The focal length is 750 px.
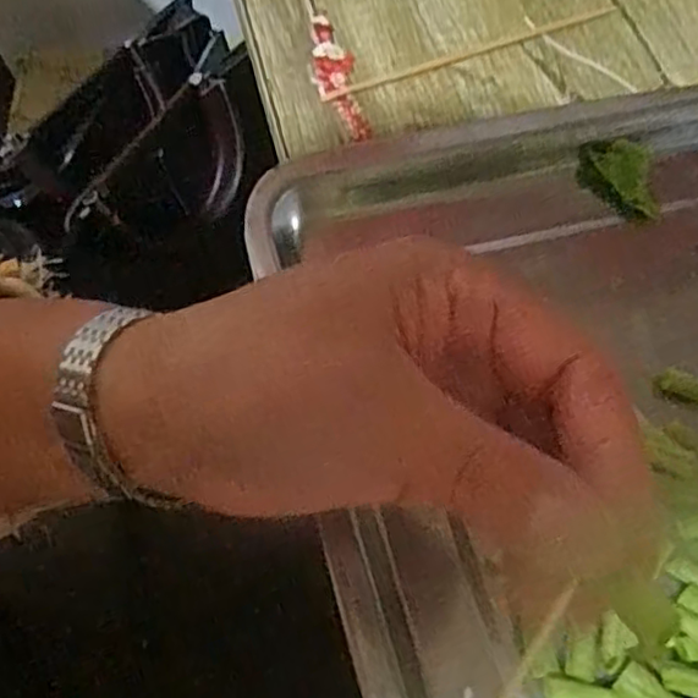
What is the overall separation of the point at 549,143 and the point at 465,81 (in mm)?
62

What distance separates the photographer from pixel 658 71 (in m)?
0.378

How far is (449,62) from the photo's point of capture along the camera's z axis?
37.3cm

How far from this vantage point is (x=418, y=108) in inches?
14.15

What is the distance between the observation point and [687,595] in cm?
26.4

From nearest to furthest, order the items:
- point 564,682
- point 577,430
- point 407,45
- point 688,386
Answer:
point 577,430 → point 564,682 → point 688,386 → point 407,45

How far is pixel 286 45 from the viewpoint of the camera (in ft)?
1.213

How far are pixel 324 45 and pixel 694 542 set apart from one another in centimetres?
27.6

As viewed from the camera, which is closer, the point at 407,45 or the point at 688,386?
the point at 688,386

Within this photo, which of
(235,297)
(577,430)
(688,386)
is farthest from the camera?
(688,386)

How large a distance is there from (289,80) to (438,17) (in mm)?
88

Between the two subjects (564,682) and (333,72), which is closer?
(564,682)

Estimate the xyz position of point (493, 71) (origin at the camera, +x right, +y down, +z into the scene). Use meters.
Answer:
(0.071, -0.137, 0.372)

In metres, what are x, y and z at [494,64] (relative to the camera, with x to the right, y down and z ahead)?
(0.072, -0.142, 0.374)

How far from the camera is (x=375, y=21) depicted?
38.0cm

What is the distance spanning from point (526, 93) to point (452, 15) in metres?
0.060

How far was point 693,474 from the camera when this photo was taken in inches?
10.99

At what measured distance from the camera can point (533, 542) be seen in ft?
0.493

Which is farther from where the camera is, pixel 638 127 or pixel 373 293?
pixel 638 127

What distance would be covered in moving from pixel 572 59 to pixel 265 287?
26.8cm

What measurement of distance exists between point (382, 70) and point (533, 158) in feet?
0.294

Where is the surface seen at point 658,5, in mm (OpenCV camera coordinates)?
(163, -181, 396)

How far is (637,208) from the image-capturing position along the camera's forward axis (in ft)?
1.089
